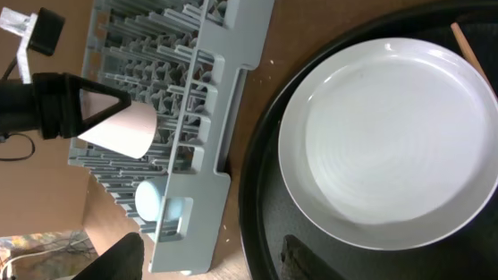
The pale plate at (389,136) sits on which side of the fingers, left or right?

right

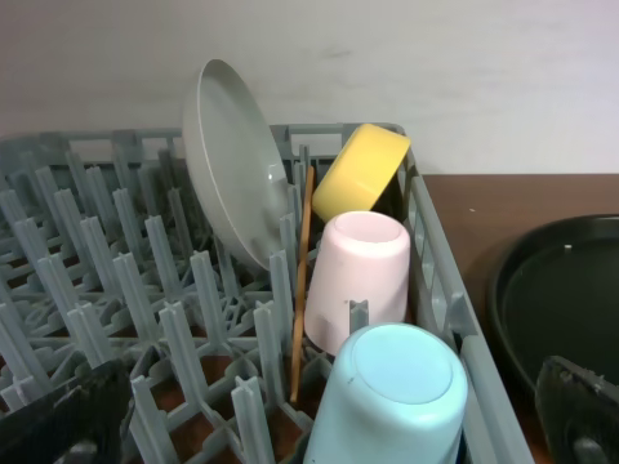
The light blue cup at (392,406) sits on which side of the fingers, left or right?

right

